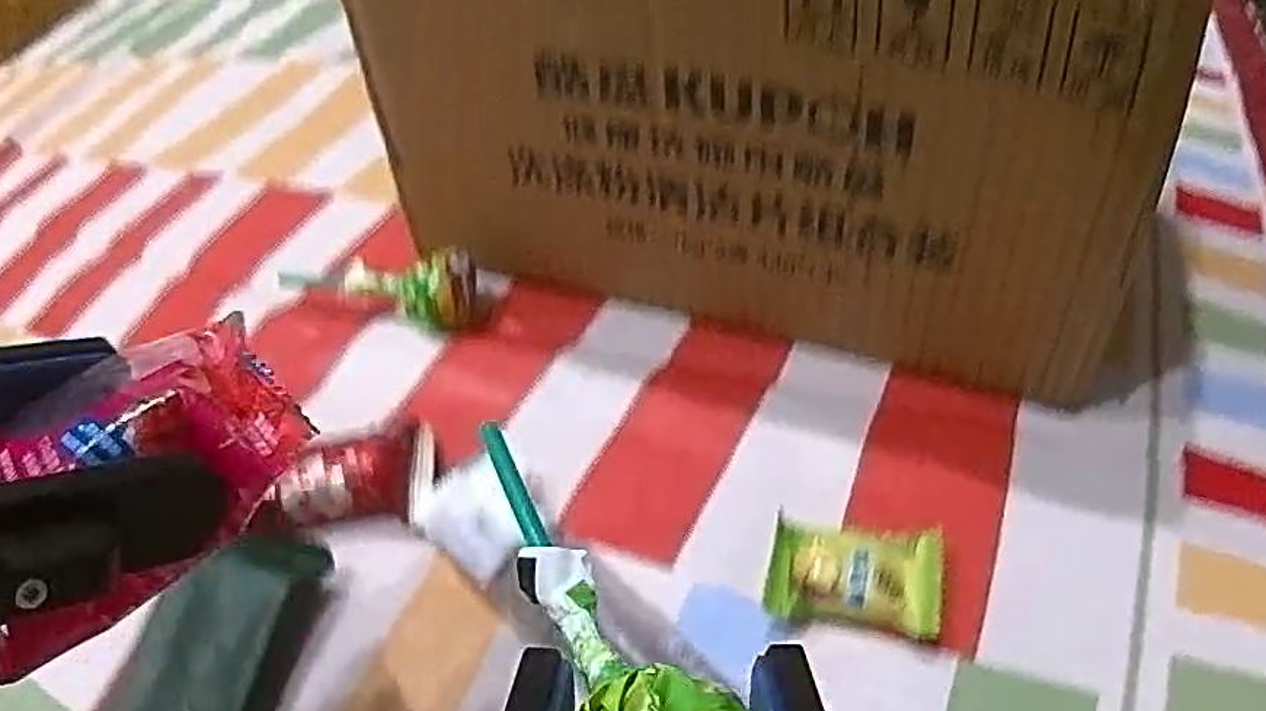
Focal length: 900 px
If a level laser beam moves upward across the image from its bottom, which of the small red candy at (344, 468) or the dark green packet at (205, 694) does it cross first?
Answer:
The dark green packet.
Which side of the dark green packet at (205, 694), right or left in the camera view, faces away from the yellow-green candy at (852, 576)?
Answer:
Left.
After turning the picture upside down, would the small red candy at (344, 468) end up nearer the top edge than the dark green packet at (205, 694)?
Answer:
No.
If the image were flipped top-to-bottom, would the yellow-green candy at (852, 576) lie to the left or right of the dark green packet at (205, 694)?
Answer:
Right.
